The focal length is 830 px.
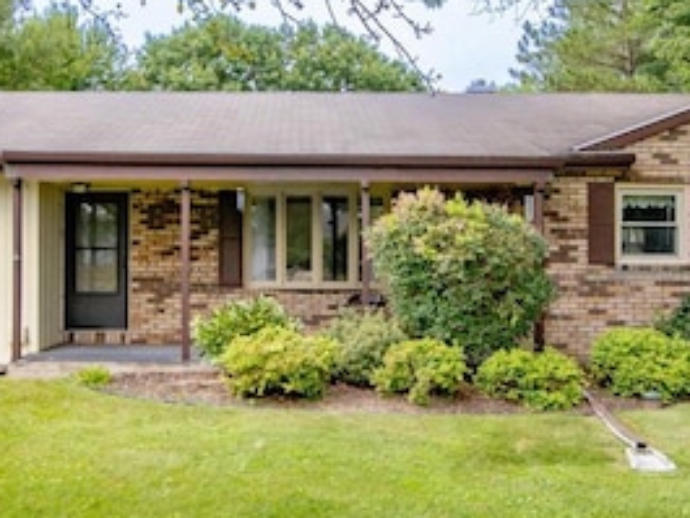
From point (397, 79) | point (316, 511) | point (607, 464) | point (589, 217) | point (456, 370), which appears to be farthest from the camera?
point (397, 79)

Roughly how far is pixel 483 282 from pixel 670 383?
2.15 meters

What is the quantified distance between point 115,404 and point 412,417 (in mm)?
2820

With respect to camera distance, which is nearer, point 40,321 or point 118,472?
point 118,472

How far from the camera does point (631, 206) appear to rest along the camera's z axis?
1092 centimetres

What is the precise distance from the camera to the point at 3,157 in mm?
9640

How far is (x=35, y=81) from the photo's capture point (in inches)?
1019

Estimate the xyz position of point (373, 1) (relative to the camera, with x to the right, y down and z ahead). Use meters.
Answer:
(0.10, -0.89, 2.82)

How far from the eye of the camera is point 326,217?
11.9m

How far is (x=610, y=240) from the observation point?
10718 millimetres

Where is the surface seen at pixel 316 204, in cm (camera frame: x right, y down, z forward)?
(-42, -79, 1183)

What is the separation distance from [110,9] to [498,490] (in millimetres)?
3912

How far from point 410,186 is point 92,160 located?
4122 millimetres

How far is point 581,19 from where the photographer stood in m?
25.9

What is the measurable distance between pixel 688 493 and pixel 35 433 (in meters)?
4.92

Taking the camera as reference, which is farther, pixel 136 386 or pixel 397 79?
pixel 397 79

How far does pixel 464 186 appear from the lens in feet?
36.8

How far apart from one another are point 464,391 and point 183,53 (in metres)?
20.3

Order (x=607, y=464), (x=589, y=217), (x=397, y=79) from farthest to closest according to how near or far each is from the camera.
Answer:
(x=397, y=79)
(x=589, y=217)
(x=607, y=464)

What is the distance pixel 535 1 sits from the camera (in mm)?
7914

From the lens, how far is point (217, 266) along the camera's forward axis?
11.6 m

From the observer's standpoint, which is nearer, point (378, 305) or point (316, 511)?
point (316, 511)

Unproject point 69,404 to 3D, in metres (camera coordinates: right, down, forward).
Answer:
(-2.63, 1.38, 7.94)
